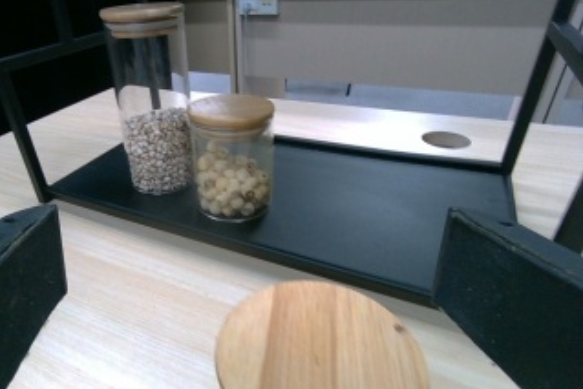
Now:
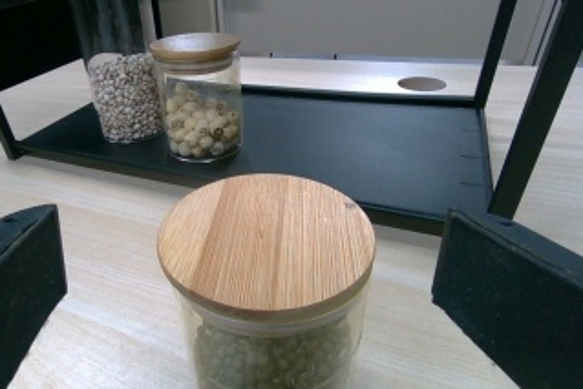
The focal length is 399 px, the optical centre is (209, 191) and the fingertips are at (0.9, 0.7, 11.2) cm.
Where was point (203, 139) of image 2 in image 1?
[234, 200]
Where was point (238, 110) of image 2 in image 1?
[268, 171]
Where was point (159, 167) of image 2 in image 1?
[190, 226]
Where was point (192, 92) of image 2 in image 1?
[223, 149]
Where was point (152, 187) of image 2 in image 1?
[181, 244]
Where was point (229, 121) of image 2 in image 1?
[259, 182]
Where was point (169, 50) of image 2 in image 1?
[206, 117]
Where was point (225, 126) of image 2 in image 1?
[256, 187]
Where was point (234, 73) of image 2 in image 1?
[266, 137]
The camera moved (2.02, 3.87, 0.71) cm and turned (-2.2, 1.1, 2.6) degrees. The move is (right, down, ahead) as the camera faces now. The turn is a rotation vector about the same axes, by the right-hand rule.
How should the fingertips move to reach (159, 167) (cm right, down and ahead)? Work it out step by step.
In image 1: (190, 226)
Lens distortion: small
Corrected for the turn = (190, 226) rotated by (2.2, -1.1, -2.6) degrees = (184, 212)
Shift in y = 212 - 167 = 45 px
Pixels from centre = 212 - 191 = 21 px
Depth = (focal length * move down - pixels from centre * move ahead) / shift = (399 * 3.87 - 21 * 0.71) / 45 = (1544.13 - 14.91) / 45 = 1529.22 / 45 = 34.0 cm
Right of the camera = (x - centre x) * depth / focal length = (159 - 209) * 34.0 / 399 = -4.3 cm
Down from the camera = (y - centre y) * depth / focal length = (167 - 191) * 34.0 / 399 = -2.0 cm
Offset = (right, down, depth) - fingertips = (-4.3, -2.0, 34.0) - (0.9, 0.7, 11.2) = (-5.2, -2.7, 22.8) cm
Between the fingers? no
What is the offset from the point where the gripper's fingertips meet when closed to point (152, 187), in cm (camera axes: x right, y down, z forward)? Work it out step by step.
In image 1: (181, 244)
Lens distortion: small
Corrected for the turn = (181, 244) rotated by (2.2, -1.1, -2.6) degrees = (176, 230)
Shift in y = 230 - 187 = 43 px
Pixels from centre = 230 - 191 = 39 px
Depth = (focal length * move down - pixels from centre * move ahead) / shift = (399 * 3.87 - 39 * 0.71) / 43 = (1544.13 - 27.69) / 43 = 1516.44 / 43 = 35.3 cm
Right of the camera = (x - centre x) * depth / focal length = (152 - 209) * 35.3 / 399 = -5.0 cm
Down from the camera = (y - centre y) * depth / focal length = (187 - 191) * 35.3 / 399 = -0.4 cm
Offset = (right, down, depth) - fingertips = (-5.0, -0.4, 35.3) - (0.9, 0.7, 11.2) = (-5.9, -1.1, 24.1) cm
Between the fingers? no
